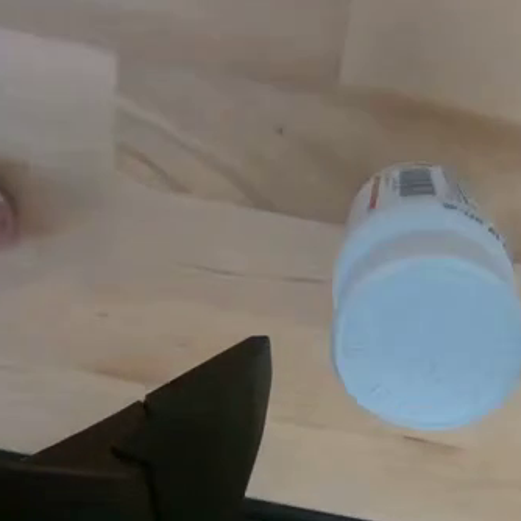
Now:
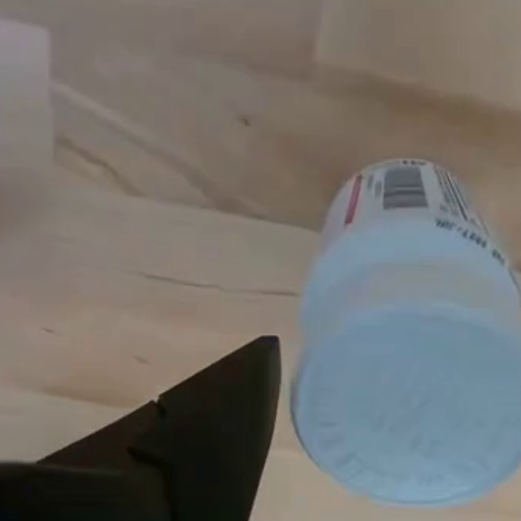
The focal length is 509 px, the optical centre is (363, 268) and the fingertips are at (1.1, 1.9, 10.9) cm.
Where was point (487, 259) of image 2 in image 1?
[485, 234]
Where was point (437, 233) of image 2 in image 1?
[444, 214]
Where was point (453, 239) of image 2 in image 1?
[457, 219]
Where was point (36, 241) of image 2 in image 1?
[95, 233]
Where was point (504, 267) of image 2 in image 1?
[499, 242]
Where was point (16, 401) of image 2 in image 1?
[66, 380]
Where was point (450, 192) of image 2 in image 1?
[454, 186]
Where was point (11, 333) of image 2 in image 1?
[68, 316]
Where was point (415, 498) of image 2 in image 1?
[423, 420]
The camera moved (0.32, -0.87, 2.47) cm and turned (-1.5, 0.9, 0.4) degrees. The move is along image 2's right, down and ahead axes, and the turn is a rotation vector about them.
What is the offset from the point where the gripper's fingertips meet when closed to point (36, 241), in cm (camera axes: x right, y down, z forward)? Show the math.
Match in image 1: (95, 233)
Lens distortion: small
Without the rotation = (95, 233) rotated by (1.5, -0.9, -0.4) degrees = (84, 221)
Disparity in x = 84 - 36 = 48 px
Pixels from centre = 84 - 363 = -279 px
Depth = (focal length * move right - pixels from centre * move ahead) / disparity = (509 * 0.32 - (-279) * 2.47) / 48 = (162.88 - (-689.13)) / 48 = 852.01 / 48 = 17.8 cm
Right of the camera: about -11.6 cm
Down from the camera: about -1.0 cm
Offset = (right, down, depth) - fingertips = (-11.6, -1.0, 17.8) - (1.1, 1.9, 10.9) = (-12.7, -2.9, 6.9) cm
Between the fingers? no
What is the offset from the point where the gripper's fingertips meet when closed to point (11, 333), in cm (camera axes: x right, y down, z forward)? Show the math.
Match in image 1: (68, 316)
Lens distortion: small
Without the rotation = (68, 316) rotated by (1.5, -0.9, -0.4) degrees = (58, 305)
Disparity in x = 58 - 11 = 47 px
Pixels from centre = 58 - 363 = -305 px
Depth = (focal length * move right - pixels from centre * move ahead) / disparity = (509 * 0.32 - (-305) * 2.47) / 47 = (162.88 - (-753.35)) / 47 = 916.23 / 47 = 19.5 cm
Right of the camera: about -13.7 cm
Down from the camera: about 2.5 cm
Offset = (right, down, depth) - fingertips = (-13.7, 2.5, 19.5) - (1.1, 1.9, 10.9) = (-14.8, 0.6, 8.6) cm
Between the fingers? no
